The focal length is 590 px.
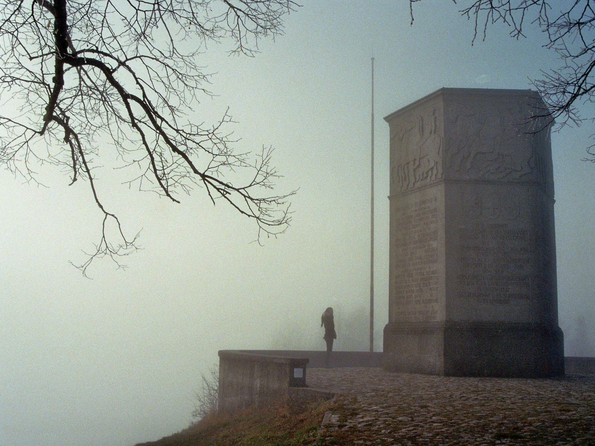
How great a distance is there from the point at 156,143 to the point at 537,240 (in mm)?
9724

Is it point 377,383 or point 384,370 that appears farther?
point 384,370

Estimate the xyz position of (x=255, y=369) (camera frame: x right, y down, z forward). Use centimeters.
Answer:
(-86, 302, 1218)

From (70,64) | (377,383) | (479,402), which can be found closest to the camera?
(70,64)

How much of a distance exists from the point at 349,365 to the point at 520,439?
40.4 feet

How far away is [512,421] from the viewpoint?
7064 millimetres

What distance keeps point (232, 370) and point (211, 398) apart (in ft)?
52.9

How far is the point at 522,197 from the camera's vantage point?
45.0ft

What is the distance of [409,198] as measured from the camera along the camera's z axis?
48.8 feet

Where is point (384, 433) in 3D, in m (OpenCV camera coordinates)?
(0.97, 2.34, 6.58)

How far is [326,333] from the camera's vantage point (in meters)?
17.1

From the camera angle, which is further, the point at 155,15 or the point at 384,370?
the point at 384,370

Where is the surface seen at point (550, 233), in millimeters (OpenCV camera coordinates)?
(5977, 249, 13937)

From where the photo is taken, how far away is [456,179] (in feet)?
45.1

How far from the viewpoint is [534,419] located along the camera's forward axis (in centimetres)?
720

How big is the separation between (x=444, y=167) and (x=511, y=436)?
840cm

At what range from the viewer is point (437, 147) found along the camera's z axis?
14097mm

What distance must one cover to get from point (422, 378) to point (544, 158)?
6118mm

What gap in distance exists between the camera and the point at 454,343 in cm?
1296

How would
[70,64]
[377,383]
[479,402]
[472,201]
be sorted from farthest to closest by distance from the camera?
[472,201]
[377,383]
[479,402]
[70,64]

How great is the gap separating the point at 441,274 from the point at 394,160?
3.61m

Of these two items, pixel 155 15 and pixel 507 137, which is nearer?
pixel 155 15

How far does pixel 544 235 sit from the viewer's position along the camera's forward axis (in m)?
13.7
